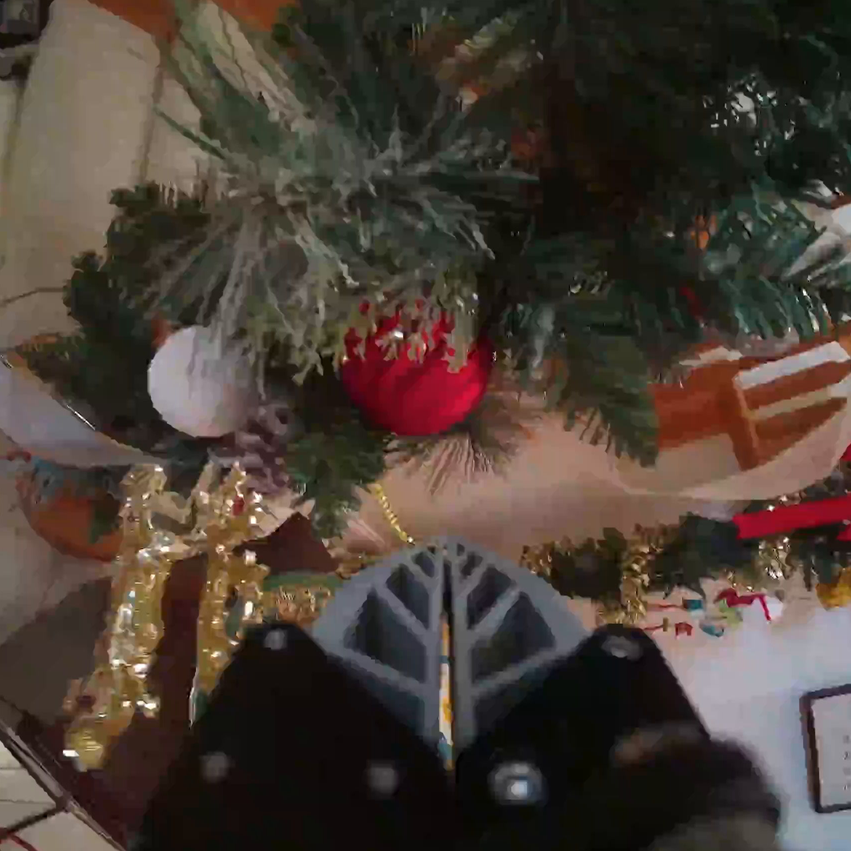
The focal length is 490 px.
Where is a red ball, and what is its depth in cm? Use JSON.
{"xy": [408, 396], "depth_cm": 21.6}
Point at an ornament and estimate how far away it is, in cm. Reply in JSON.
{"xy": [203, 393], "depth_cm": 27.0}
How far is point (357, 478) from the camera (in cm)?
22.8
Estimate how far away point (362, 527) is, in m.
1.36
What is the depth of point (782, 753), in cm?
103.6
